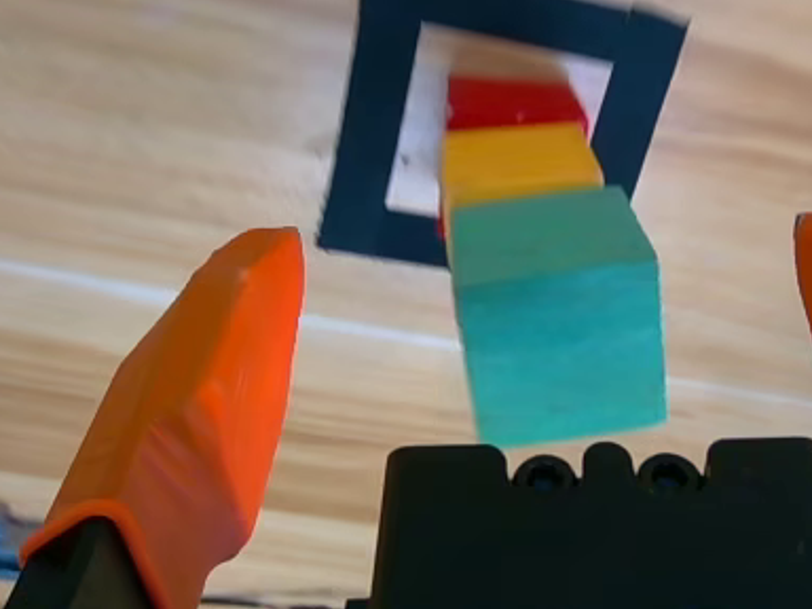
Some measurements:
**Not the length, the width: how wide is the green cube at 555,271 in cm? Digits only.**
3.9

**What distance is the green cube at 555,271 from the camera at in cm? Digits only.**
16.2

